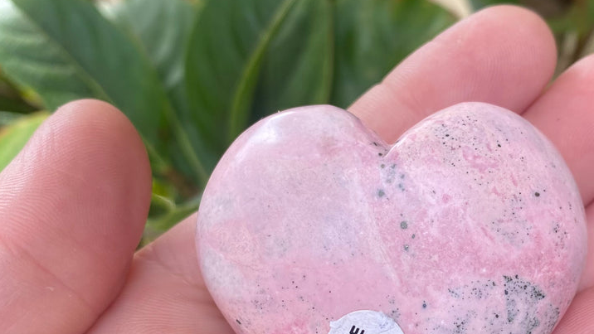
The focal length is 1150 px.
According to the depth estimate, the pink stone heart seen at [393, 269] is 19.2 centimeters from the camera.
